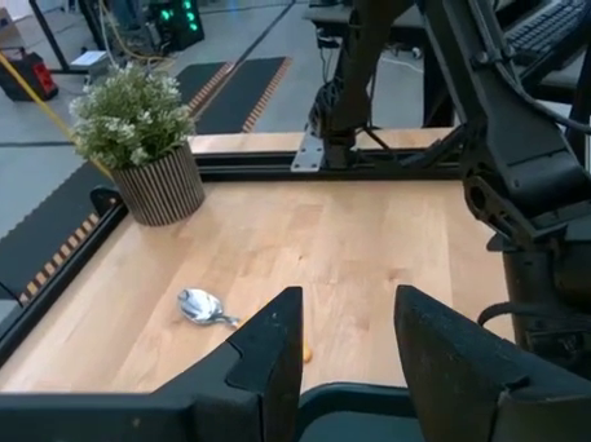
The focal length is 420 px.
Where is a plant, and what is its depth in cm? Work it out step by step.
Location: (131, 114)
Endpoints: (75, 141), (179, 94)
Span in the image = sqrt((179 - 75)^2 + (141 - 94)^2) = 114 px
Actual span ≈ 16.3 cm
Depth = focal length * actual span / span in the image = 420 * 16.3 / 114 = 60.1 cm
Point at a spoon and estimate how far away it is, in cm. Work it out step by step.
Location: (199, 304)
Endpoints: (201, 325), (215, 297)
Span in the image = sqrt((215 - 201)^2 + (325 - 297)^2) = 31 px
Actual span ≈ 3.8 cm
Depth = focal length * actual span / span in the image = 420 * 3.8 / 31 = 51.5 cm
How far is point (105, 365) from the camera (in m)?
0.493
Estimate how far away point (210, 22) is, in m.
4.995
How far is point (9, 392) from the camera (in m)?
0.480
